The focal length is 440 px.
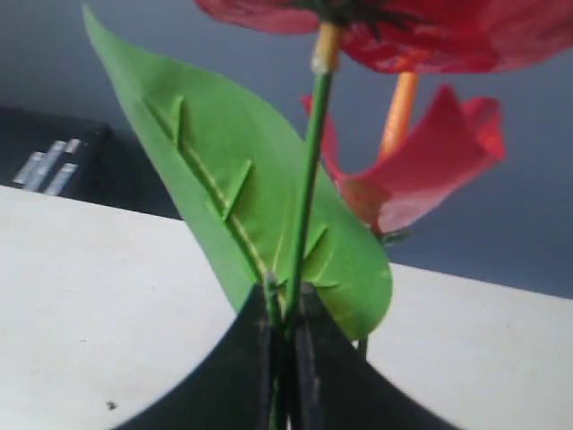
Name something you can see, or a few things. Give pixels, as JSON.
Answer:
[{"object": "green leaf", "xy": [233, 188]}]

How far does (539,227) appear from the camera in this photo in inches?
25.17

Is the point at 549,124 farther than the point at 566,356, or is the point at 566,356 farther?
the point at 549,124

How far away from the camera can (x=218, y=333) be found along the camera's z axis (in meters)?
0.381

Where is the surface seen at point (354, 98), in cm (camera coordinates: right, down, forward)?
(8.4, -12.1, 53.9)

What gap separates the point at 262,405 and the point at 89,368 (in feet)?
1.167

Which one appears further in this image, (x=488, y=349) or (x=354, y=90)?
(x=354, y=90)

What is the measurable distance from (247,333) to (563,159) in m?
0.577

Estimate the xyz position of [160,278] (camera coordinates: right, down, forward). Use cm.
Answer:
(-11.7, 7.6, 41.7)

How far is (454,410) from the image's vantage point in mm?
340

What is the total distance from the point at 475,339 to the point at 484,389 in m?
0.040

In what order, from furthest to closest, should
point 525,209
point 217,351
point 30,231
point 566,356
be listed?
1. point 525,209
2. point 30,231
3. point 566,356
4. point 217,351

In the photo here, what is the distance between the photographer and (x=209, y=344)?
0.376m

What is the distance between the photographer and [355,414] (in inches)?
2.45

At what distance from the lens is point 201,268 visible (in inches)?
16.64

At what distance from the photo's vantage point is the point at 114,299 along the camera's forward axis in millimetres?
404

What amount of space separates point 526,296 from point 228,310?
269mm

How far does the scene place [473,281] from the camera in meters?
0.412
